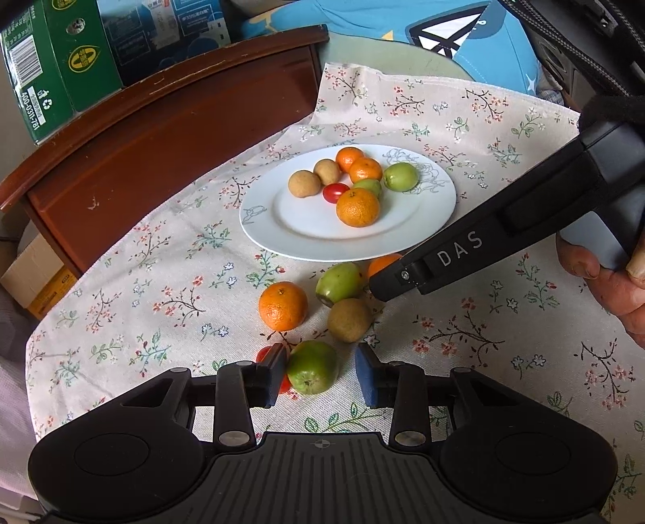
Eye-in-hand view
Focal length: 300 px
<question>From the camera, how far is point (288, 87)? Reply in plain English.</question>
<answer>37.7 cm, roughly.</answer>
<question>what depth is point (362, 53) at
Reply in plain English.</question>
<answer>Approximately 34.3 cm.</answer>
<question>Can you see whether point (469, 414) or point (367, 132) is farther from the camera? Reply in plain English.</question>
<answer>Point (367, 132) is the more distant one.</answer>
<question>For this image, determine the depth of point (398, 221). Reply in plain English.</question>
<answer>Looks like 24.3 cm.</answer>
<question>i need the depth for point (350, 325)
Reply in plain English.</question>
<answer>Roughly 17.5 cm from the viewpoint.</answer>
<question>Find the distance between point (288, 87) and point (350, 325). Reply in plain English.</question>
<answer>About 37.6 cm.</answer>
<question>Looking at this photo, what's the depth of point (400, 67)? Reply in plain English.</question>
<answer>Maybe 32.3 cm.</answer>
